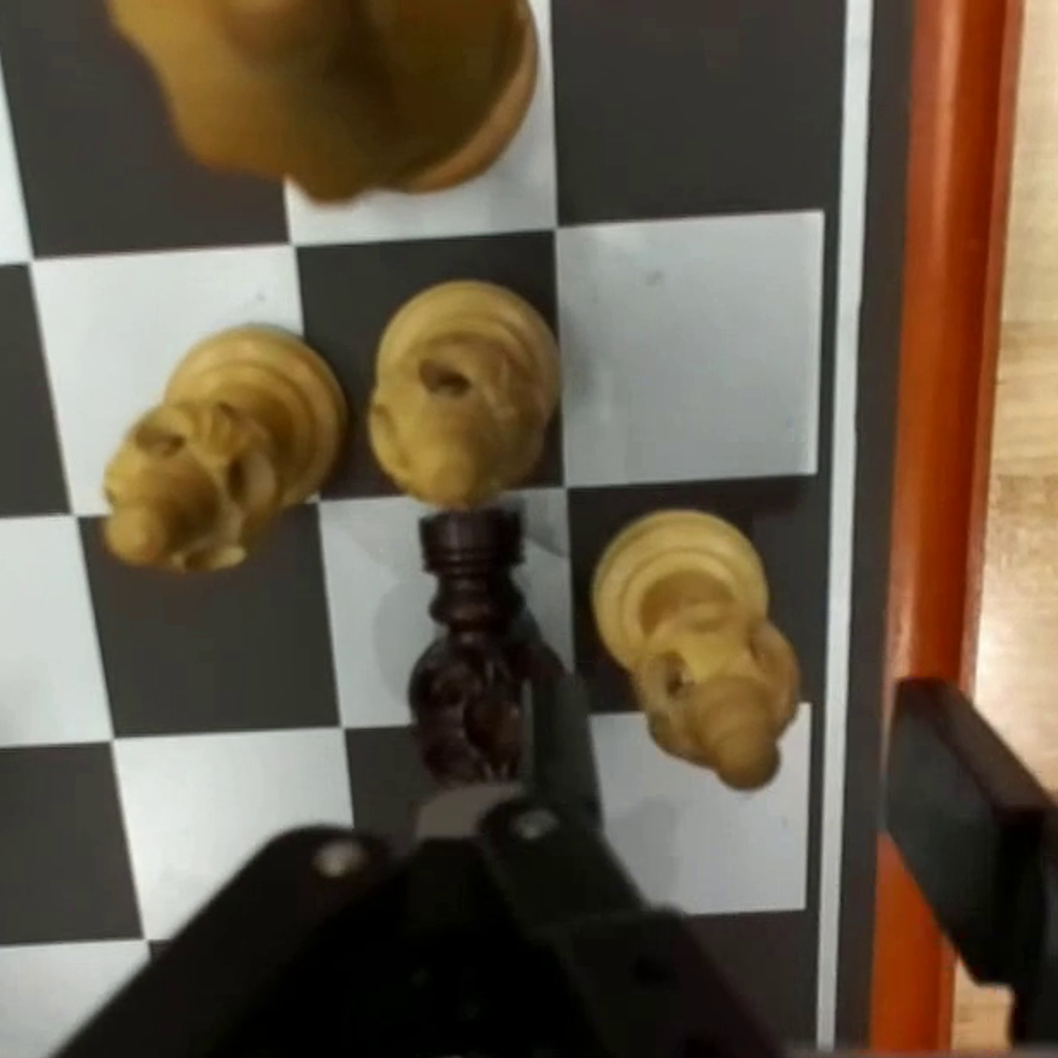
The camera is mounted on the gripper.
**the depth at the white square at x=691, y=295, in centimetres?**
19.5cm from the camera.

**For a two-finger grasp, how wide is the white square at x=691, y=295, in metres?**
Close to 0.040m.

